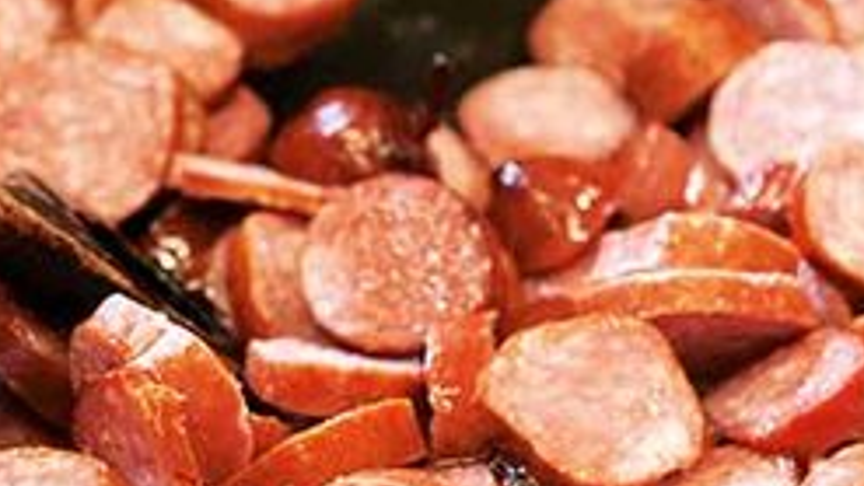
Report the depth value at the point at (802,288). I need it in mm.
It's roughly 901 millimetres from the lens.

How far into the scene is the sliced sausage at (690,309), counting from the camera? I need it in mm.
It's roughly 891 millimetres from the lens.

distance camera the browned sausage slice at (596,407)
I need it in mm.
Roughly 882 millimetres from the viewpoint.

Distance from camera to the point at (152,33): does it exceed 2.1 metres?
No.

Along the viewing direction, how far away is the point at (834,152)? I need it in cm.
92.6 centimetres from the camera.

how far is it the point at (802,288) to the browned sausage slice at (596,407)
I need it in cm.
Around 3.9 centimetres, point to point.

